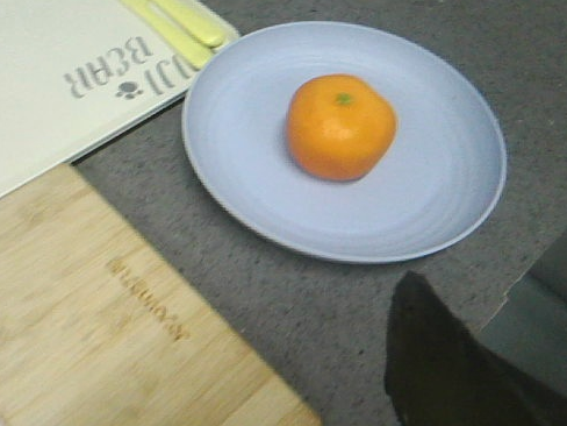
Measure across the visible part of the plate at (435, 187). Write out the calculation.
Actual size ≈ 21.5 cm
Opposite edges: (187, 97), (502, 187)
Size in the image = √((502 − 187)² + (187 − 97)²) = 328 px
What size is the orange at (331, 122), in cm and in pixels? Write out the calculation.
Actual size ≈ 7.0 cm
Opposite edges: (296, 91), (376, 162)
Size in the image = √((376 − 296)² + (162 − 91)²) = 107 px
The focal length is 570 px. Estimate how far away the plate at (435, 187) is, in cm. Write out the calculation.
Depth = focal length × actual size ÷ size in the image = 570 × 21.5 ÷ 328 = 37.4 cm
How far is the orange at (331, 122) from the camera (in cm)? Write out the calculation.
Depth = focal length × actual size ÷ size in the image = 570 × 7.0 ÷ 107 = 37.3 cm
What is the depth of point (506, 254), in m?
0.370
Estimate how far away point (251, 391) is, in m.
0.315
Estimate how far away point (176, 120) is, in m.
0.436
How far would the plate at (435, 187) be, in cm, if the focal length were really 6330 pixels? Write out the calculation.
Depth = focal length × actual size ÷ size in the image = 6330 × 21.5 ÷ 328 = 414.9 cm
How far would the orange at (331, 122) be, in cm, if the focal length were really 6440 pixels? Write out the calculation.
Depth = focal length × actual size ÷ size in the image = 6440 × 7.0 ÷ 107 = 421.3 cm
